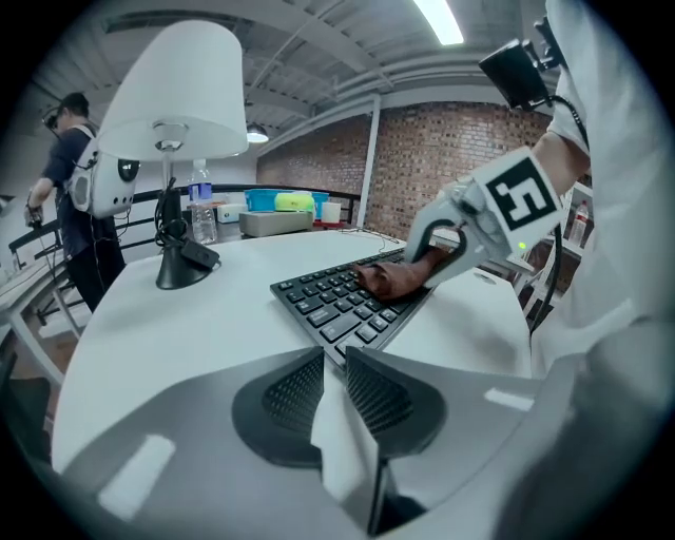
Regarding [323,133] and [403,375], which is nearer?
[403,375]

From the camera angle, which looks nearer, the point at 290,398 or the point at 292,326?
the point at 290,398

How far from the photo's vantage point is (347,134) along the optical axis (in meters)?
2.293

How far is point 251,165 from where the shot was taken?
439.0 cm

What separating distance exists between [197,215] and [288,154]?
4.431m

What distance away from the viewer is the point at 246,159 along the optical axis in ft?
13.698

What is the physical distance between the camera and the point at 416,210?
1844mm

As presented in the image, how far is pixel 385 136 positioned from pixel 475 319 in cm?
263.6

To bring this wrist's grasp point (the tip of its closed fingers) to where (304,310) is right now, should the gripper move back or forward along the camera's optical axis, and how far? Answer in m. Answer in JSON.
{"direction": "forward", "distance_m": 0.033}

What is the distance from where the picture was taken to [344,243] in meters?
0.447

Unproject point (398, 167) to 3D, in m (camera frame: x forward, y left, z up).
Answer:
(1.863, -0.824, 1.383)

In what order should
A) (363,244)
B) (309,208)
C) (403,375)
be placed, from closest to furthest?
(403,375)
(363,244)
(309,208)

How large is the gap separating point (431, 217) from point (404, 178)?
2.165m

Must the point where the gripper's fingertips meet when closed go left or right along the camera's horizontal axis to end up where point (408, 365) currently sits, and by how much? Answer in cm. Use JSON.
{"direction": "right", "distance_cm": 3.1}

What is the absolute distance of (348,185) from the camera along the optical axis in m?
2.532

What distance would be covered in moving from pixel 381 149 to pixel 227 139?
249.4cm

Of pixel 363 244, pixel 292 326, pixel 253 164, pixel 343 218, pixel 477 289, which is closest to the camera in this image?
pixel 292 326

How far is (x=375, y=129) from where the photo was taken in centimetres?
186.4

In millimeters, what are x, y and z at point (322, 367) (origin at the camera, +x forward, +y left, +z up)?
(103, 11, -70)

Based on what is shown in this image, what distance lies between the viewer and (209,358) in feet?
0.326

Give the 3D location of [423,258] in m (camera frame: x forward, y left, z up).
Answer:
(0.197, -0.115, 0.014)

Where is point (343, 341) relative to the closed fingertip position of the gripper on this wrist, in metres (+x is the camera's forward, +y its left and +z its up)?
(0.009, 0.003, -0.003)

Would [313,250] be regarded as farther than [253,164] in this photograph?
No

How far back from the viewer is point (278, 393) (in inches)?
2.53

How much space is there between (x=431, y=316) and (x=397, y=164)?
2.352m

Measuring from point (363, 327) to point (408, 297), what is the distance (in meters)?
0.086

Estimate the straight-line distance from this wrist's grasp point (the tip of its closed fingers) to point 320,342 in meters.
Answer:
0.023
